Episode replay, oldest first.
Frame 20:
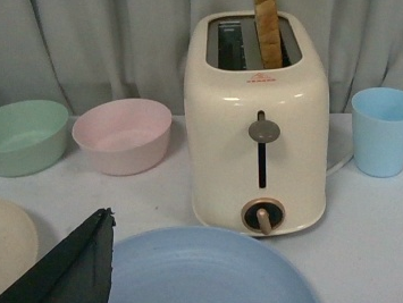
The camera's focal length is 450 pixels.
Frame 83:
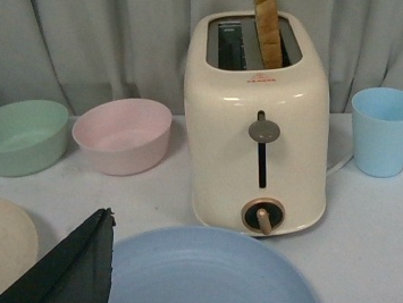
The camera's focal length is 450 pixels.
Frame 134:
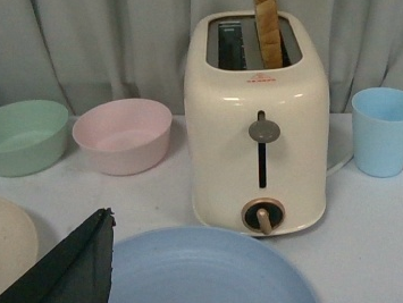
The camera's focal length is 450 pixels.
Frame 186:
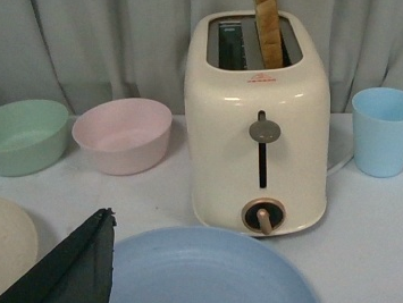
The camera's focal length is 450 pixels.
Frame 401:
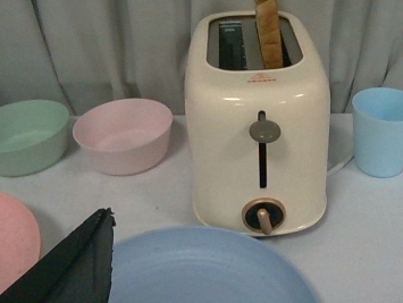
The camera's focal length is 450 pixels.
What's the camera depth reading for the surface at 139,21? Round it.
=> ~53 cm.
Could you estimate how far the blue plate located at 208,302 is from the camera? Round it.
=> ~38 cm.
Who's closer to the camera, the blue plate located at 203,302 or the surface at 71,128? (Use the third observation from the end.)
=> The blue plate located at 203,302.
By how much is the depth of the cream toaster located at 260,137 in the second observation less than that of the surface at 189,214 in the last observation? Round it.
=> 14 cm.
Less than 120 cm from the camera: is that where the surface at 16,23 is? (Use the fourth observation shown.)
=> Yes.
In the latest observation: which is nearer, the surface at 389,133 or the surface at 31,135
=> The surface at 389,133.
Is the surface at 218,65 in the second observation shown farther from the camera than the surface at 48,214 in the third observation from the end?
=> No.
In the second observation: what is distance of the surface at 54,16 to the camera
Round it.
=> ~56 cm.
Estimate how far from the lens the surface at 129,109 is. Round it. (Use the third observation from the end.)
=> ~60 cm.
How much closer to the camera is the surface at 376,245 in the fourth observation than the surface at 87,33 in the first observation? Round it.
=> 14 cm.
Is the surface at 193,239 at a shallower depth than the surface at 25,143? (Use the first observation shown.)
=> Yes.
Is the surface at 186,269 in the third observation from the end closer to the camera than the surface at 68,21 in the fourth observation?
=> Yes.
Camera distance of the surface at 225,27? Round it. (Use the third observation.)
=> ~49 cm.
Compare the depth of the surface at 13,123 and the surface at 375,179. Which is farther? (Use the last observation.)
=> The surface at 13,123.
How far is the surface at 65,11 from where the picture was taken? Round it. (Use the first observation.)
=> ~55 cm.
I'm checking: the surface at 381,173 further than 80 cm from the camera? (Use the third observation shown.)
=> No.
